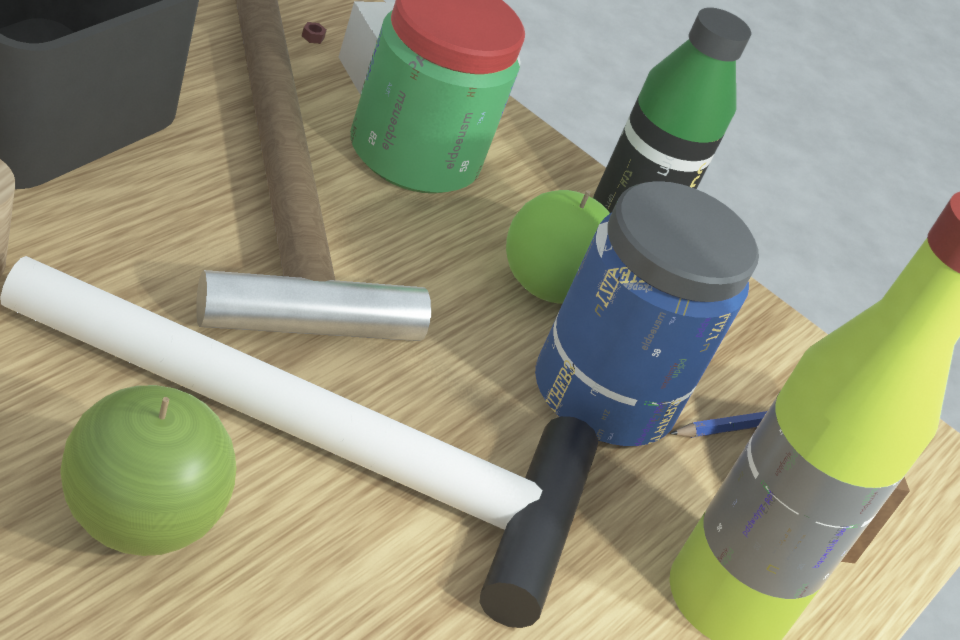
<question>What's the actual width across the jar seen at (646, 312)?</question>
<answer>3 in</answer>
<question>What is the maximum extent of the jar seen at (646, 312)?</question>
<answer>5 in</answer>
